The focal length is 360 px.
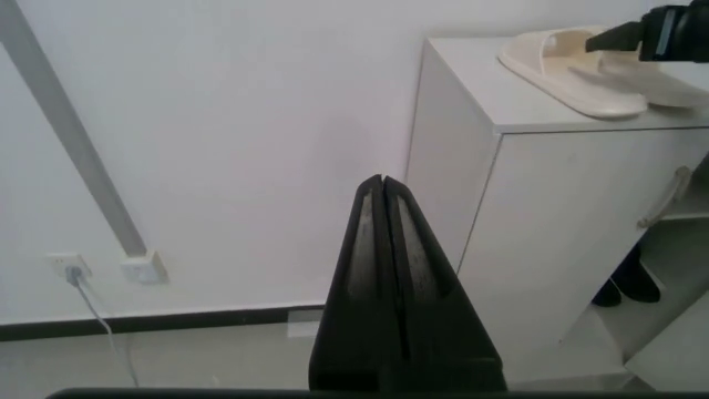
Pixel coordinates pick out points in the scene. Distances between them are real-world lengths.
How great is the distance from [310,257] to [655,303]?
0.67m

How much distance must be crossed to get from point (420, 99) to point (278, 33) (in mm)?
228

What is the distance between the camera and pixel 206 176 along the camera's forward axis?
644 millimetres

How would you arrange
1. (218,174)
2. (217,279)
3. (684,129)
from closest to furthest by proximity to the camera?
(684,129), (218,174), (217,279)

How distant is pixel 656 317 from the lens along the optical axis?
69.7 centimetres

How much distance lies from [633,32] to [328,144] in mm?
424

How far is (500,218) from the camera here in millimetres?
392

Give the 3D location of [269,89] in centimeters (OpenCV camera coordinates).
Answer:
(-12.7, -17.4, 55.2)

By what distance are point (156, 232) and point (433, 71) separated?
23.58 inches

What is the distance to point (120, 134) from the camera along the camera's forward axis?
0.57 meters

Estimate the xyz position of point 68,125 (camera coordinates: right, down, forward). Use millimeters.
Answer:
(-432, -118, 545)

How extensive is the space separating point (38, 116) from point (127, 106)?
0.13 m

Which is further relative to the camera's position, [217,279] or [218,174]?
[217,279]

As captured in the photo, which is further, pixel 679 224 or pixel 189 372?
pixel 189 372

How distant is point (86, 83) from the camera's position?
0.52 meters

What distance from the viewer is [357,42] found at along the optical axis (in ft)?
1.71

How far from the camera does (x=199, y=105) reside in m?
0.56

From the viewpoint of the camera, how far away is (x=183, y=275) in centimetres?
81.4

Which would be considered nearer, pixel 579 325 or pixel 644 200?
pixel 644 200

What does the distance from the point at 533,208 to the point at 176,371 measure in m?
0.89

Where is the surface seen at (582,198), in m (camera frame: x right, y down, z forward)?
(0.247, -0.005, 0.391)

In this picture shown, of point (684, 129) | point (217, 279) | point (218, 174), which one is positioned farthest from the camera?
point (217, 279)

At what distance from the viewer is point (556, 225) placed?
41.5cm
